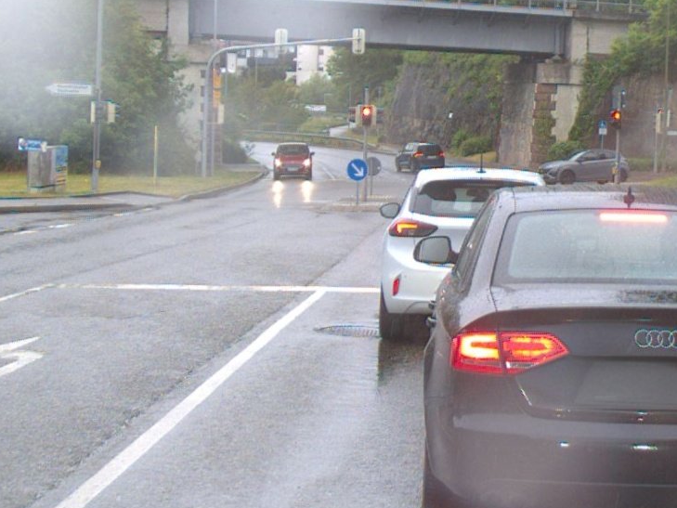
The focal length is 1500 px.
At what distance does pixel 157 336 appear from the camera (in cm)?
1313

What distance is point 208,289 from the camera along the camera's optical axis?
58.2ft

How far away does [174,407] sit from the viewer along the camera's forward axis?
9.39 m

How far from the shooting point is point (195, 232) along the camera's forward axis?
3068 centimetres

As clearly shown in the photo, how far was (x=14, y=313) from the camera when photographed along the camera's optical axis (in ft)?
49.1

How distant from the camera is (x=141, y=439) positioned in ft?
27.7

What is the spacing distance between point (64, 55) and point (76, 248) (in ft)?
138

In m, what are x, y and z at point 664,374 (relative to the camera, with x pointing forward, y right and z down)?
(5.50, 1.21, 0.43)

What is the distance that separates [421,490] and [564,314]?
2.66 ft

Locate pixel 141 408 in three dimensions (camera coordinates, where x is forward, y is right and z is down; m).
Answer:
(9.33, -1.17, 0.88)

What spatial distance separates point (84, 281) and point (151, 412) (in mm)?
9728

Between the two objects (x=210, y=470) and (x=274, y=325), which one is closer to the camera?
(x=210, y=470)

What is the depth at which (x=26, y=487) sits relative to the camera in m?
7.22

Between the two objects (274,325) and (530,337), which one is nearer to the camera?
(530,337)

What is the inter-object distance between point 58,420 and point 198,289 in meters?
8.71

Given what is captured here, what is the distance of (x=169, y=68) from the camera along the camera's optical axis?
253ft

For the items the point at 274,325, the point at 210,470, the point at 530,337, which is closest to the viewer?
the point at 530,337

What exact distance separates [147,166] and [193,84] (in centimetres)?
1198

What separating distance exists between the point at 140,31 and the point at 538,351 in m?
65.3

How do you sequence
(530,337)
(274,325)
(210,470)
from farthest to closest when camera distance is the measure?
(274,325)
(210,470)
(530,337)

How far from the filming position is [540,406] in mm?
5555

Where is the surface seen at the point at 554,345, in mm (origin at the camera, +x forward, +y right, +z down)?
(5937, 860, 347)
